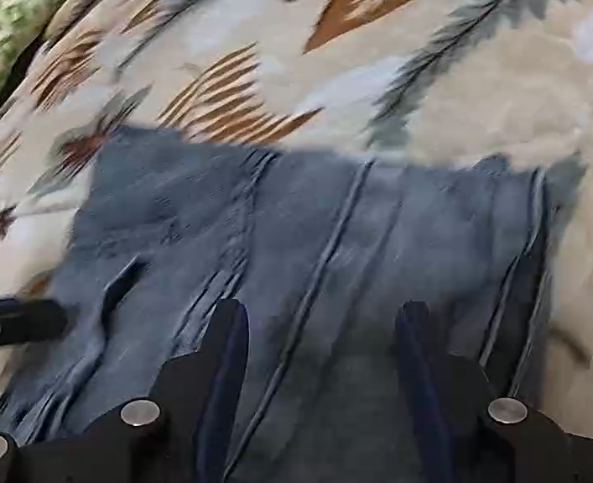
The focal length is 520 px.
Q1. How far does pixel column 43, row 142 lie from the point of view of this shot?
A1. 21.2 in

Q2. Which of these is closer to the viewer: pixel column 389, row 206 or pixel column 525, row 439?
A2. pixel column 525, row 439

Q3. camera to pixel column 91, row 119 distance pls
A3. 19.3 in

